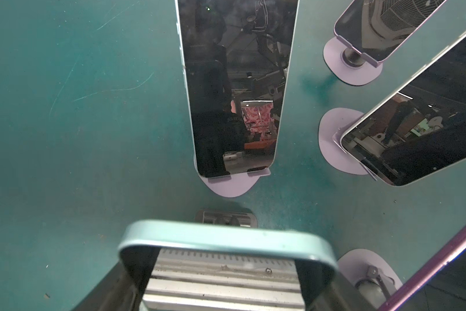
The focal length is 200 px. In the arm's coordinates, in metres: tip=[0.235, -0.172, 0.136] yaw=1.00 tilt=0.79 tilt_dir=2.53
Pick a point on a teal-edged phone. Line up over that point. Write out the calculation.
Teal-edged phone: at (227, 235)
Where the gripper would land: (212, 229)
Error right in the picture ~ 0.002 m
Error up in the picture ~ 0.011 m, ignoring height (the point only appears below the landing spot because of the viewpoint)
Picture right, in the arm's axes = (cos(yaw), sin(yaw)) = (cos(1.00), sin(1.00)) = (0.540, 0.841)
Picture up, in the arm's axes = (-sin(yaw), cos(yaw)) = (-0.841, 0.540)
Move = error right * picture right + error up * picture up = 0.002 * (0.540, 0.841) + 0.011 * (-0.841, 0.540) = (-0.008, 0.008) m
Goal = tip + move = (0.235, -0.172) + (-0.008, 0.008) = (0.227, -0.164) m
Length of the move = sqrt((-0.008)**2 + 0.008**2) = 0.011 m
Lined up already (within 0.02 m)? 0.011 < 0.02, so yes
